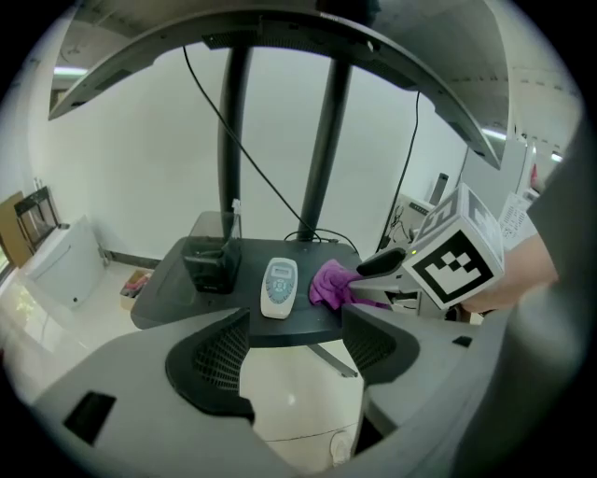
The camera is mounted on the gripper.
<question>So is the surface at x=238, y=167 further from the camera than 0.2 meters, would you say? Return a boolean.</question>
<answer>true</answer>
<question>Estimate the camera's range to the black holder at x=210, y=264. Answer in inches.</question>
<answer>Its depth is about 7.1 inches.</answer>
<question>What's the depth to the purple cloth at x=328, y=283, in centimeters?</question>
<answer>Maybe 23.4 centimeters.</answer>
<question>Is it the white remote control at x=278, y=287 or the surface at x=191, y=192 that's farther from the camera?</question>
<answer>The surface at x=191, y=192 is the more distant one.</answer>
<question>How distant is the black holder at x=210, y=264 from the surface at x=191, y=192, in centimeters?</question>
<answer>~66.9 centimeters</answer>
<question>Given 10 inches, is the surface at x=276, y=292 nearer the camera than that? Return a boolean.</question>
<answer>true</answer>
